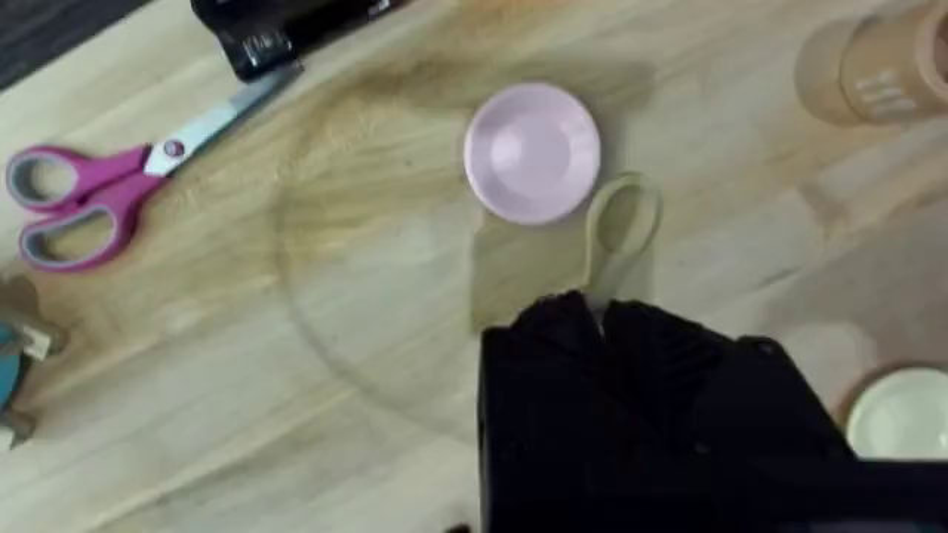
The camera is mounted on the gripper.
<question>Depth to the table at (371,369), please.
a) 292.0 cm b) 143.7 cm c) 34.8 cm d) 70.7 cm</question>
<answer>c)</answer>
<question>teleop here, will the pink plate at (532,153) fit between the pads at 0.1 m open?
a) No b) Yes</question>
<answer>b)</answer>
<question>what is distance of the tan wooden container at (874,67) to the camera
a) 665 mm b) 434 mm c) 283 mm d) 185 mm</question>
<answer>c)</answer>
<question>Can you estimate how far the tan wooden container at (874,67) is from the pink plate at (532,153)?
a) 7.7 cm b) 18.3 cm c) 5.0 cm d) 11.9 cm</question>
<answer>b)</answer>
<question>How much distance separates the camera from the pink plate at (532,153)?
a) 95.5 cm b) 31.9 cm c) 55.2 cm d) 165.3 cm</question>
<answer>b)</answer>
